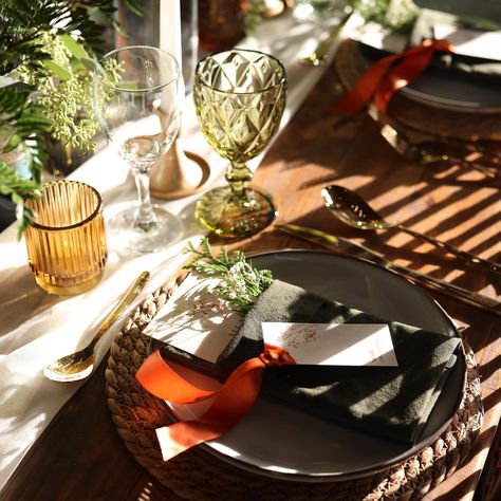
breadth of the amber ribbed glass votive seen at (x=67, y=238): 6 centimetres
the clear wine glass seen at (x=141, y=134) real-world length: 17 centimetres
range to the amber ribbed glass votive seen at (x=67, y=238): 93 centimetres
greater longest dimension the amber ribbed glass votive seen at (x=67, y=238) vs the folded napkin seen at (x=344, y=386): The folded napkin
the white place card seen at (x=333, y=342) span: 9 centimetres
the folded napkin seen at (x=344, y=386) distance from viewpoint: 82 centimetres
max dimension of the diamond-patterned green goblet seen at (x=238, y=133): 16 centimetres
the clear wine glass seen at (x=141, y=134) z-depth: 97 centimetres
